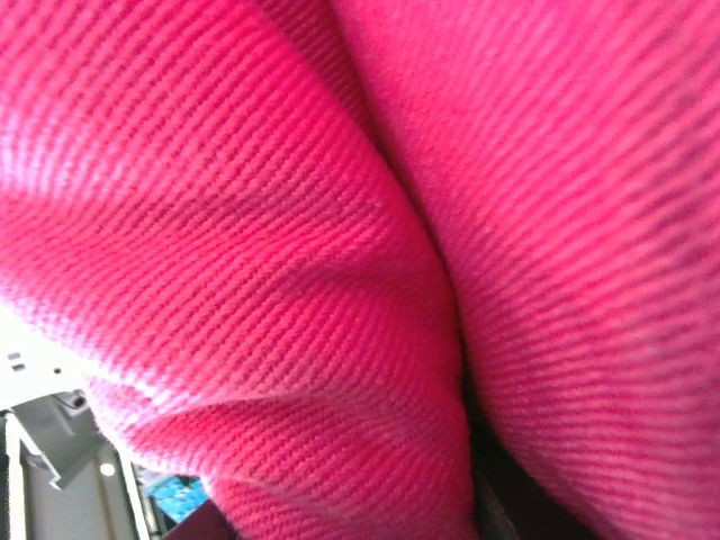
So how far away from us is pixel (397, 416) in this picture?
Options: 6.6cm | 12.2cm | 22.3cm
6.6cm
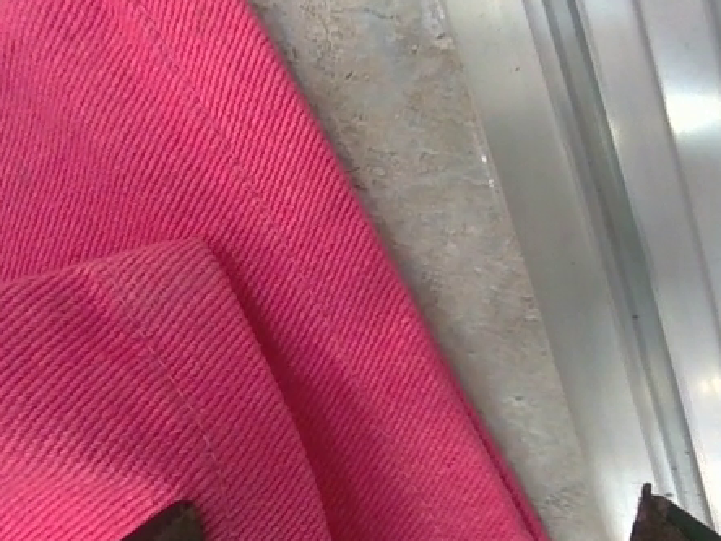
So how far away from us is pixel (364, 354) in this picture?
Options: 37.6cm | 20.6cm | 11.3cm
11.3cm
